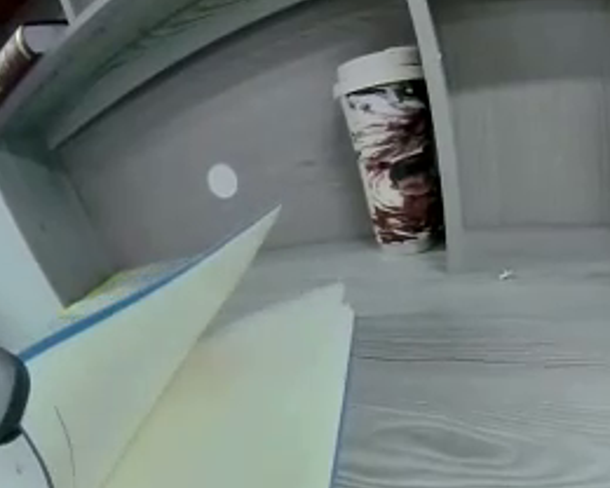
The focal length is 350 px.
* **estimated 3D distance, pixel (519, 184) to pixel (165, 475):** 16.8 in
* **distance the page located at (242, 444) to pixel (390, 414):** 3.2 in
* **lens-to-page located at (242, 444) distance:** 6.3 in
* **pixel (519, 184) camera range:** 14.8 in
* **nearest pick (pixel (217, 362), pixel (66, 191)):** pixel (217, 362)
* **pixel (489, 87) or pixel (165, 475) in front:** pixel (165, 475)
